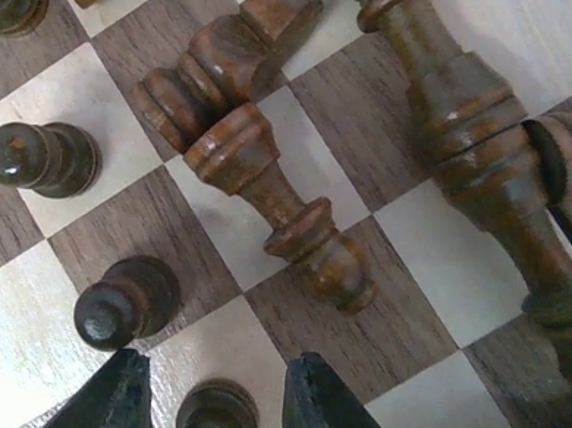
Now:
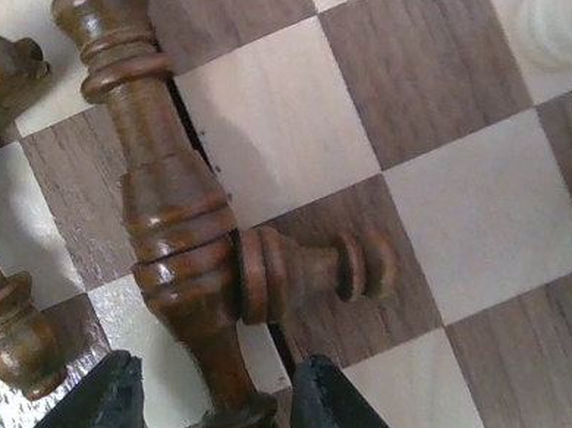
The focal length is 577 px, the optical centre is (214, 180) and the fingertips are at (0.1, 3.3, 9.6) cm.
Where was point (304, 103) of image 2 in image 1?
[550, 4]
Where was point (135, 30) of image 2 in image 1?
out of view
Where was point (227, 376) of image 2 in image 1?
[549, 254]
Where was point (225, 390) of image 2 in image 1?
[544, 272]
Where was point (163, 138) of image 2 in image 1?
[446, 43]
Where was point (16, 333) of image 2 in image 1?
[329, 251]
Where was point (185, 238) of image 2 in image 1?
[486, 127]
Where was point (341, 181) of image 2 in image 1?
out of view
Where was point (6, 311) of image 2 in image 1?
[318, 232]
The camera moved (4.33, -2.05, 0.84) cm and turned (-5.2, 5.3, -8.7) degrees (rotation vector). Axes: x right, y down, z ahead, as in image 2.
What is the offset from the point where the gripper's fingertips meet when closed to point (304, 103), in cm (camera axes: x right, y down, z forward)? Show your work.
Same point in image 1: (550, 4)
Lens distortion: small
With the camera's turn undone = (550, 4) rotated by (5.2, -5.3, 8.7) degrees = (516, 4)
Disparity in x = 516 − 304 = 212 px
Pixels from centre = 516 − 214 = 302 px
Depth = (focal length × move right − pixels from centre × move ahead) / disparity = (577 × 4.33 − 302 × 0.84) / 212 = (2498.41 − 253.68) / 212 = 2244.73 / 212 = 10.6 cm
Right of the camera = (x − centre x) × depth / focal length = (304 − 214) × 10.6 / 577 = 1.7 cm
Down from the camera = (y − centre y) × depth / focal length = (103 − 180) × 10.6 / 577 = -1.4 cm
From the fingertips = (right, down, depth) − fingertips = (1.7, -1.4, 10.6) − (0.1, 3.3, 9.6) = (1.6, -4.7, 1.0) cm
Between the fingers? no
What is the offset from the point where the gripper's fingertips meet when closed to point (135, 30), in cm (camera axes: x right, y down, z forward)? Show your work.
Same point in image 1: out of view, so can't triangulate
Estimated depth ≈ 9.2 cm
Right of the camera = (x − centre x) × depth / focal length = (135 − 214) × 9.2 / 577 = -1.3 cm
Down from the camera = (y − centre y) × depth / focal length = (30 − 180) × 9.2 / 577 = -2.4 cm
From the fingertips = (right, down, depth) − fingertips = (-1.3, -2.4, 9.2) − (0.1, 3.3, 9.6) = (-1.4, -5.7, -0.4) cm
Between the fingers? no
